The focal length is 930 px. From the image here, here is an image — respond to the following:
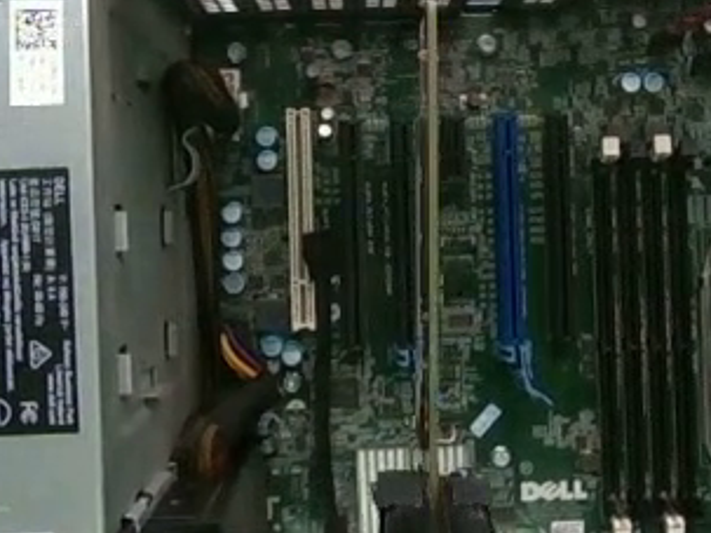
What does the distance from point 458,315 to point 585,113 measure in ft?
0.314

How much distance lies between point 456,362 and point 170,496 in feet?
0.445

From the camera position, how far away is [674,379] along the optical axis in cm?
37.0

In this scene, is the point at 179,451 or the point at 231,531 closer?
the point at 231,531

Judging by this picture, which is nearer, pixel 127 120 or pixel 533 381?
pixel 127 120

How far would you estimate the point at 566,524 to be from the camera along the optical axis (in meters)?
0.375

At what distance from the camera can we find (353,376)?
37.3 cm

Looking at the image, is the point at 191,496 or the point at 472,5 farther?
the point at 472,5

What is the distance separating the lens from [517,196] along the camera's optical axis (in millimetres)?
360

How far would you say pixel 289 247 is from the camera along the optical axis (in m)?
0.368

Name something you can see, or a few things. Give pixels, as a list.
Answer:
- ram [432, 228]

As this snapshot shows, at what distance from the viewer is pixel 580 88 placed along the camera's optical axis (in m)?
0.366

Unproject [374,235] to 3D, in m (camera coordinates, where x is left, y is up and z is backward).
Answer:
(-0.008, 0.013, -0.369)

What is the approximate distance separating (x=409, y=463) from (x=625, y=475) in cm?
8.7

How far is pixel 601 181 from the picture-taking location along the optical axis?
0.365 m

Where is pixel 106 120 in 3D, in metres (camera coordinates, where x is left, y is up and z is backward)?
(0.064, 0.038, -0.237)

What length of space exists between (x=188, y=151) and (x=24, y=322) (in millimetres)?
113

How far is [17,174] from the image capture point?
8.80 inches
